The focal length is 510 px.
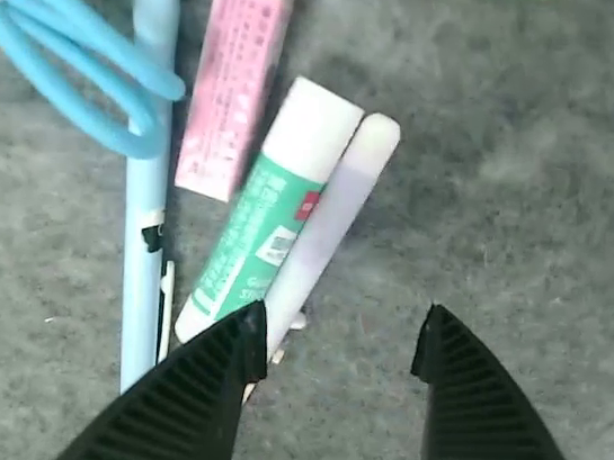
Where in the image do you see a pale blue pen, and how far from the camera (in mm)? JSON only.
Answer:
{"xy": [144, 218], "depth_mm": 157}

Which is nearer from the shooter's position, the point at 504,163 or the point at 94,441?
the point at 94,441

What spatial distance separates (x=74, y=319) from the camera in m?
0.181

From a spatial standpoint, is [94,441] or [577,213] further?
[577,213]

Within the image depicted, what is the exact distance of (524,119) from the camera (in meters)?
0.155

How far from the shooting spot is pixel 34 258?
0.576 feet

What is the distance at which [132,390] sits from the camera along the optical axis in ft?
0.310

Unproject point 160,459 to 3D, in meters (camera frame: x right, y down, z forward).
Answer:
(-0.024, 0.037, 0.082)

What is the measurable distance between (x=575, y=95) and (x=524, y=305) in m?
0.069

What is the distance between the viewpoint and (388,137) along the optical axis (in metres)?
0.142

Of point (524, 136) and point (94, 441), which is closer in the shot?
point (94, 441)

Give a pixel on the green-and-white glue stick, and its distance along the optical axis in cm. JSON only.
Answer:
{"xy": [261, 234], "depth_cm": 14.9}

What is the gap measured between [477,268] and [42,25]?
14.6 centimetres

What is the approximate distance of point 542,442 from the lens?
0.279 ft

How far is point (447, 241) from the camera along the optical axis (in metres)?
0.168

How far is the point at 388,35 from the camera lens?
15.0cm

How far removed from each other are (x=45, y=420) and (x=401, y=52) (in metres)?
0.185

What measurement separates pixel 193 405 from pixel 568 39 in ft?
0.463

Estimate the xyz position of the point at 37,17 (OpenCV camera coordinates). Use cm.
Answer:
(-6.8, -5.3, 13.0)
